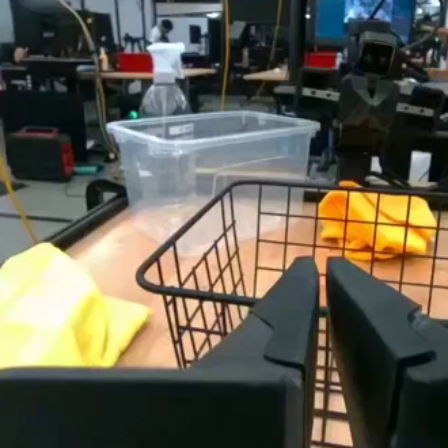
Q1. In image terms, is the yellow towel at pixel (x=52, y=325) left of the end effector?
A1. Yes.

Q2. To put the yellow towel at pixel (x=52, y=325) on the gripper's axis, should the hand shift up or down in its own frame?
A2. down

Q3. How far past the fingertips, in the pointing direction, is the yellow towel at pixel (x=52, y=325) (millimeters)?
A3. 196

